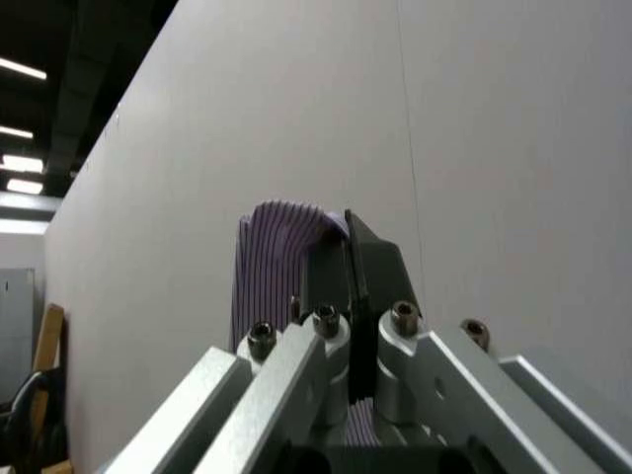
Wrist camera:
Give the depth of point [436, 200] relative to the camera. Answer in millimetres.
About 519 mm from the camera.
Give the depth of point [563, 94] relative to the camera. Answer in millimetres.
About 415 mm from the camera.
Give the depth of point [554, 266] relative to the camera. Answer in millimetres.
About 401 mm from the camera.
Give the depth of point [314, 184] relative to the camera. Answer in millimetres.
About 727 mm from the camera.
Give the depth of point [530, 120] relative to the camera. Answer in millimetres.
About 438 mm from the camera.
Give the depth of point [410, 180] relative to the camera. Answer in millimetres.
About 557 mm from the camera.
